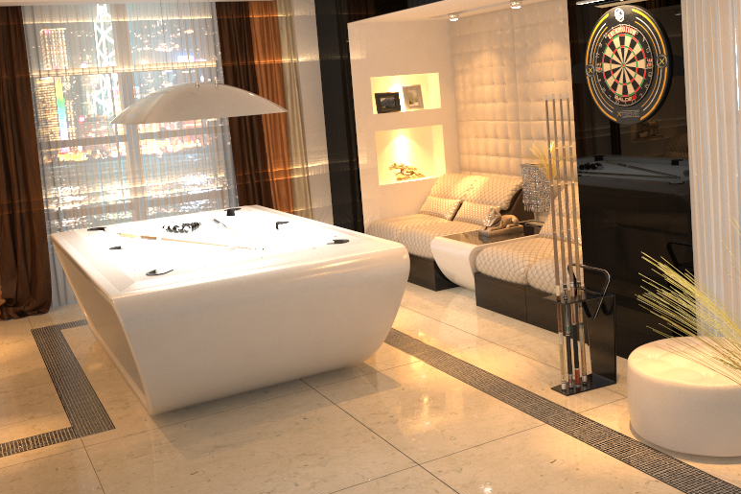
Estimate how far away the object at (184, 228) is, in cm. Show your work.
Edges: (164, 230), (200, 224)
Actual size ≈ 27.2 cm
Size in pixels = √((200 - 164)² + (230 - 224)²) = 36 px
Focal length ≈ 850 px
Distance from the camera = focal length × actual size / size in pixels = 850 × 27.2 / 36 = 642.2 cm
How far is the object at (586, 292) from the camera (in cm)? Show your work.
Edges: (590, 265), (593, 318)
Actual size ≈ 29.3 cm
Size in pixels = √((593 - 590)² + (318 - 265)²) = 53 px
Distance from the camera = focal length × actual size / size in pixels = 850 × 29.3 / 53 = 469.9 cm
